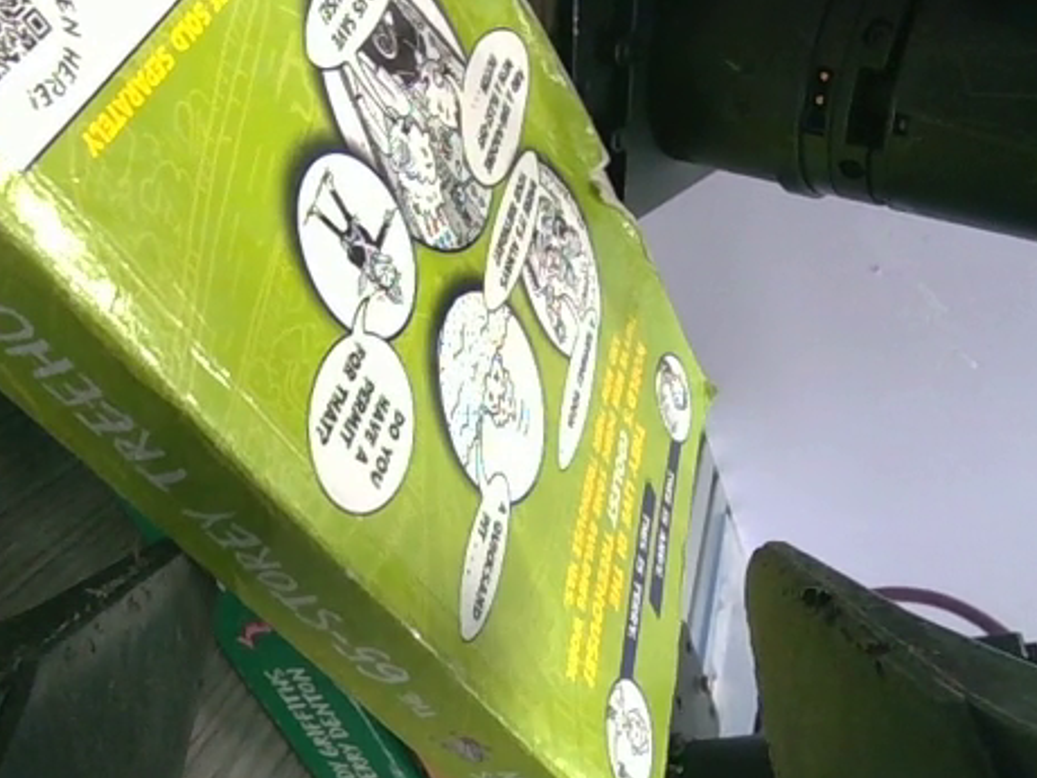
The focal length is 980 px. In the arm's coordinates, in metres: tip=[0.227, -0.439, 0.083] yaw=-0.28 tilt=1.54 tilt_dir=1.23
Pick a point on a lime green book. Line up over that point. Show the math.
Lime green book: pixel (185, 136)
Where the gripper would land: (467, 567)
Offset right in the picture ≈ -0.071 m
Offset up in the picture ≈ 0.021 m
Picture right, in the arm's axes = (cos(yaw), sin(yaw)) = (cos(-0.28), sin(-0.28)) = (0.961, -0.276)
Picture up, in the arm's axes = (-sin(yaw), cos(yaw)) = (0.276, 0.961)
Move = offset right × picture right + offset up × picture up = -0.071 × (0.961, -0.276) + 0.021 × (0.276, 0.961) = (-0.062, 0.040) m
Target = tip + move = (0.227, -0.439) + (-0.062, 0.040) = (0.165, -0.399) m
Distance to move = √((-0.062)² + 0.040²) = 0.074 m
Lined up already (within 0.02 m)? 0.074 ≥ 0.02, so no
